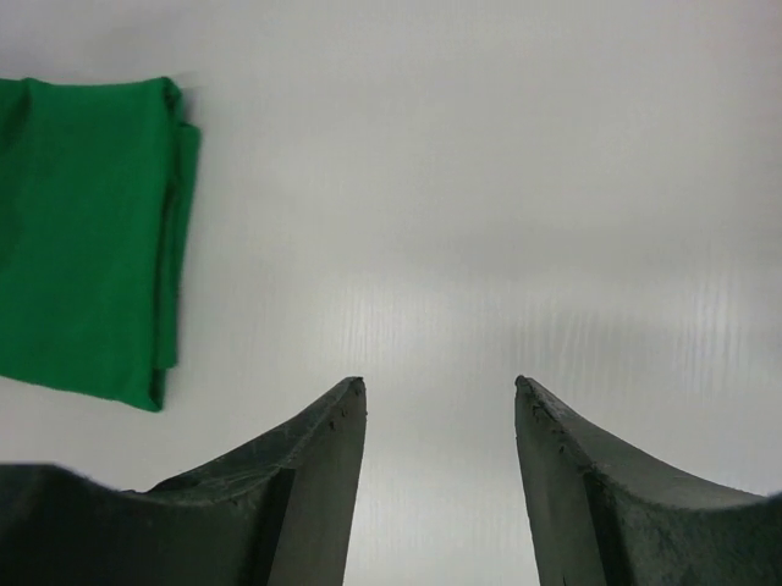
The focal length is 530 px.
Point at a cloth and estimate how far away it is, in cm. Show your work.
Location: (55, 164)
Opposite edges: (45, 385), (58, 86)
Apparent size = sqrt((58 - 45)^2 + (385 - 86)^2) = 299 px
Actual size: about 21.1 cm
Distance from the camera = focal length * actual size / apparent size = 530 * 21.1 / 299 = 37.4 cm
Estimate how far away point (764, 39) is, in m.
0.241
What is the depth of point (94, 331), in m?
0.360
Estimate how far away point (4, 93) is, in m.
0.376
